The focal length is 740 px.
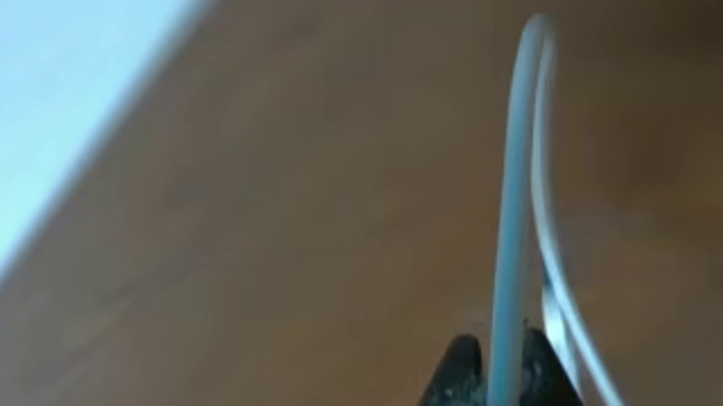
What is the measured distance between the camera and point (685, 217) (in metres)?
0.26

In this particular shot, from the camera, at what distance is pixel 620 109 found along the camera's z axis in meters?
0.29

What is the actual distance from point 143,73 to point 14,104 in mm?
79

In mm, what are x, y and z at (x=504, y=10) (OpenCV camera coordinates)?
(68, -92, 337)

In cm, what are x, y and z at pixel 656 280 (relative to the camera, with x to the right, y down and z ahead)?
(11.3, 3.0, 27.0)

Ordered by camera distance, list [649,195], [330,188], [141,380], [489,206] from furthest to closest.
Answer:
[141,380], [330,188], [489,206], [649,195]

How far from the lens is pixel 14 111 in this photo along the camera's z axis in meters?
0.51

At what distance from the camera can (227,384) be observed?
1.441 ft

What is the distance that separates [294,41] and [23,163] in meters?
0.23

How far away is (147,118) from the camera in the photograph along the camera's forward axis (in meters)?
0.54

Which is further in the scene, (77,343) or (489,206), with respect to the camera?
(77,343)

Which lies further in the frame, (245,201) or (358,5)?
(245,201)

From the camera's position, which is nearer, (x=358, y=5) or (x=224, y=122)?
(x=358, y=5)

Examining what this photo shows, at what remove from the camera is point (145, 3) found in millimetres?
472

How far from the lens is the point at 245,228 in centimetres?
44.9

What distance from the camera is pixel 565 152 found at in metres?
0.30

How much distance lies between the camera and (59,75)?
0.50 metres

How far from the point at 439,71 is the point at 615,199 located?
0.387 ft

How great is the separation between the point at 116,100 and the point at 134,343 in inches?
6.46

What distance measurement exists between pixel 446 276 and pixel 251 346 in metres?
0.14

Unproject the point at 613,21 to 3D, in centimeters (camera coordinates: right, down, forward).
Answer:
(10.7, -7.7, 29.6)

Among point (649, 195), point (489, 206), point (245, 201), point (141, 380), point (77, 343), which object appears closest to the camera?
point (649, 195)

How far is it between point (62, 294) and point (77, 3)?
22.9 centimetres
